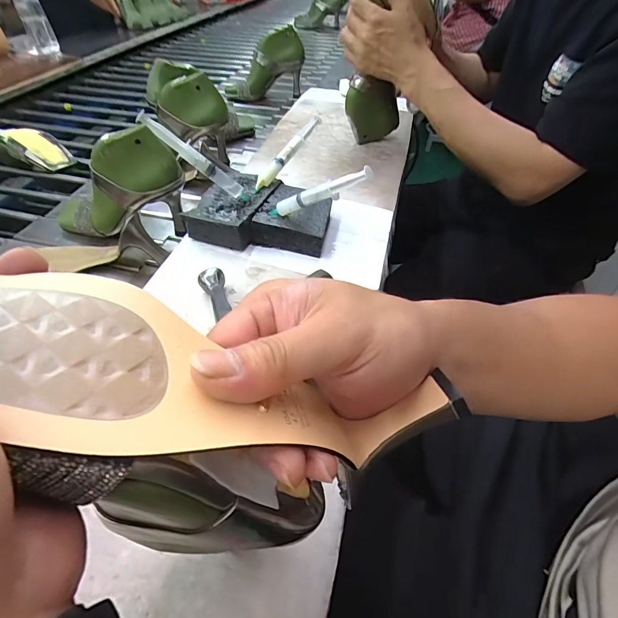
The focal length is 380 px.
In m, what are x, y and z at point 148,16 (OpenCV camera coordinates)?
(-0.609, -1.110, 1.451)

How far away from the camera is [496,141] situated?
0.542m

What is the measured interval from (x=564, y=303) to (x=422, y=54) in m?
0.441

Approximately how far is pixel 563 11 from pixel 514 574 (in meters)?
0.752

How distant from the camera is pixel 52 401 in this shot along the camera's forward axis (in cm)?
11.9

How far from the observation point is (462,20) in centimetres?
180.3

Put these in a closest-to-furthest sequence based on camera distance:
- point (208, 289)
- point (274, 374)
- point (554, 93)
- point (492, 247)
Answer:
point (274, 374) < point (208, 289) < point (554, 93) < point (492, 247)

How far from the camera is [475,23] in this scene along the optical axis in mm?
1855

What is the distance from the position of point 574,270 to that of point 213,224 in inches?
28.13

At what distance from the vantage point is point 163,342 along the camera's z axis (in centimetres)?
15.3

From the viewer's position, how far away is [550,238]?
0.743 m

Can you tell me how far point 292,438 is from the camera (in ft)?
0.490

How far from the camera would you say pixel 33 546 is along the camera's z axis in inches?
4.16

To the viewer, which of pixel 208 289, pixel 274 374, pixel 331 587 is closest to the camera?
pixel 274 374

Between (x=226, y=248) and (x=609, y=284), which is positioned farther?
(x=609, y=284)

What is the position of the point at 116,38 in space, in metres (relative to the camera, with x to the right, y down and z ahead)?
(-0.764, -1.076, 1.521)

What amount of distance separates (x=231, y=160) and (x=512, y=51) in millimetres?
582

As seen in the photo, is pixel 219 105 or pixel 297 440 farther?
pixel 219 105

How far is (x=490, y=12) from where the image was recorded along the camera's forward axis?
1.850m

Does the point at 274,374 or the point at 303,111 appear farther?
the point at 303,111

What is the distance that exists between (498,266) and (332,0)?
1673 mm

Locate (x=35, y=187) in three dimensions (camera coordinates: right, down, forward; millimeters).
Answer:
(-490, -217, 686)

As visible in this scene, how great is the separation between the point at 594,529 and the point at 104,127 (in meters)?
1.087
